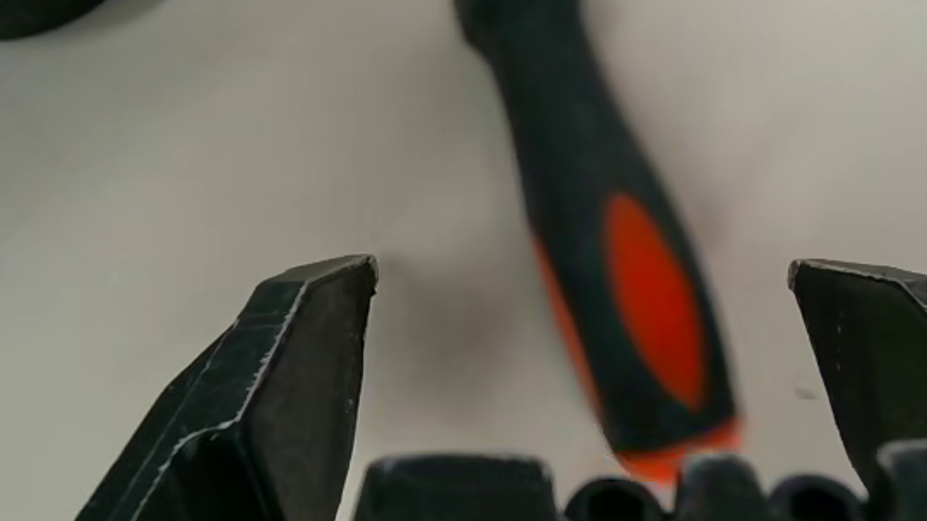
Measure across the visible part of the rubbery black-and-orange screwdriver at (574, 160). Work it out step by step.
Actual size ≈ 1.9 cm
Opposite edges: (522, 178), (635, 139)
Size in pixels = √((635 - 522)² + (178 - 139)²) = 120 px
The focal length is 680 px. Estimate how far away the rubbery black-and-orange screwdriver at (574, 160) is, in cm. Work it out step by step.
Depth = focal length · actual size / size in pixels = 680 · 1.9 / 120 = 10.8 cm
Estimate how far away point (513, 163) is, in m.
0.117
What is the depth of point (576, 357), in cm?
10.5
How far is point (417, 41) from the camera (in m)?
0.117
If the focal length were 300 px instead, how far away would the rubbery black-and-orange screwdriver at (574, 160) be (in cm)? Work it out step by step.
Depth = focal length · actual size / size in pixels = 300 · 1.9 / 120 = 4.8 cm
